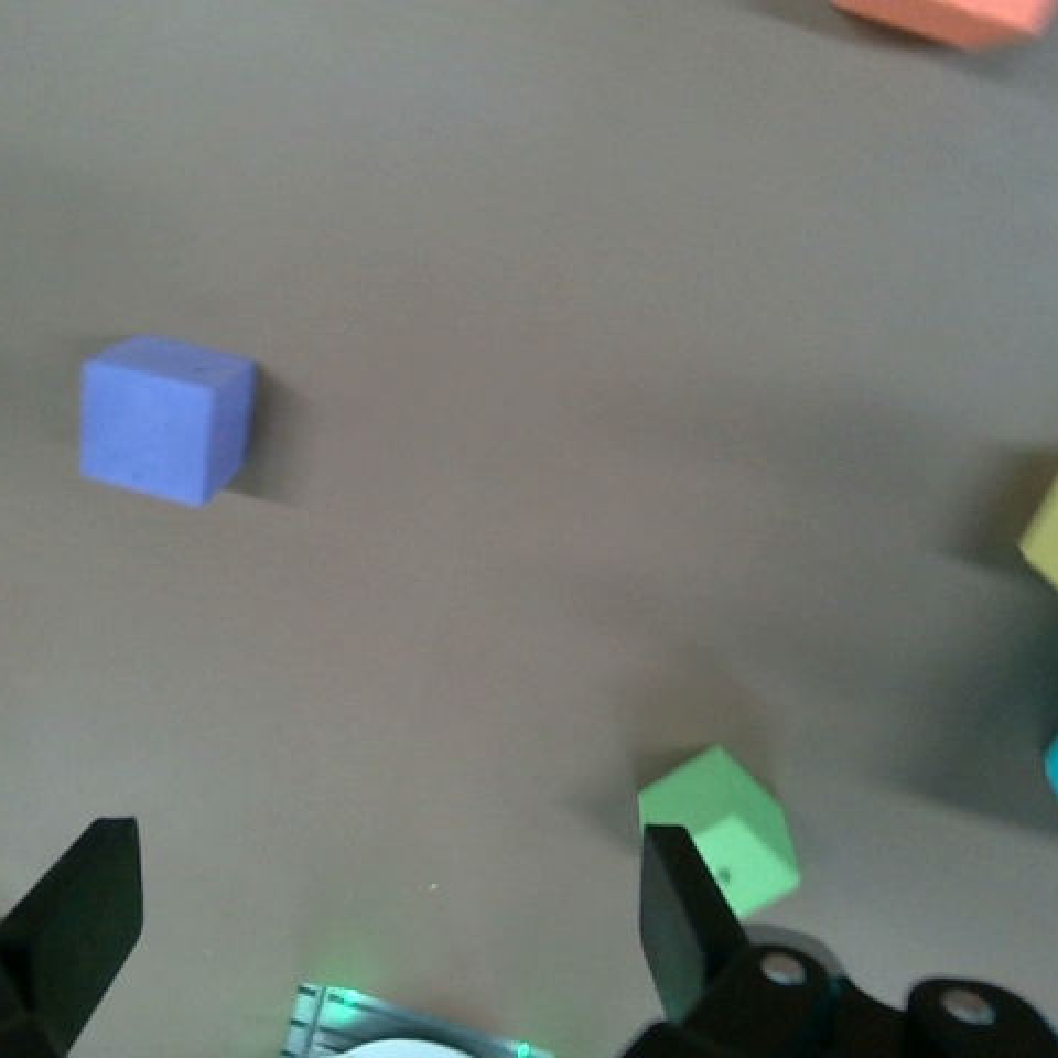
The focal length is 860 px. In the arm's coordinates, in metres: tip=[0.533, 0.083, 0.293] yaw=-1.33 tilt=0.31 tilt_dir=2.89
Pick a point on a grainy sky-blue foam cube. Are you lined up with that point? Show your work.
Grainy sky-blue foam cube: pixel (168, 406)
Spot straight below the gripper: (513, 429)
Error right in the image ≈ -0.156 m
Error up in the image ≈ 0.024 m
Image right, in the arm's axes = (cos(yaw), sin(yaw)) = (cos(-1.33), sin(-1.33)) = (0.238, -0.971)
Image up, in the arm's axes = (-sin(yaw), cos(yaw)) = (0.971, 0.238)
Move = error right · image right + error up · image up = -0.156 · (0.238, -0.971) + 0.024 · (0.971, 0.238) = (-0.014, 0.157) m
Target = tip + move = (0.533, 0.083) + (-0.014, 0.157) = (0.519, 0.240) m
Distance to move = √((-0.014)² + 0.157²) = 0.158 m
Lined up (within 0.02 m)? 0.158 ≥ 0.02, so no
